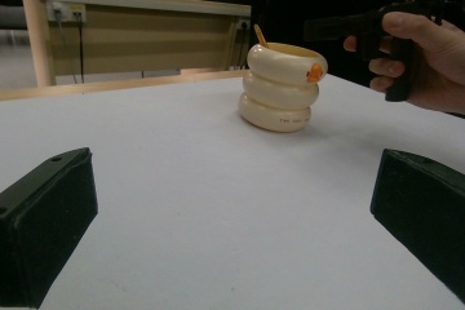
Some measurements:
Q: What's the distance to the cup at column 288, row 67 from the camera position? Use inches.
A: About 12.9 inches from the camera.
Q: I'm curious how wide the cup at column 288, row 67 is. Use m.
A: The cup at column 288, row 67: about 0.096 meters.
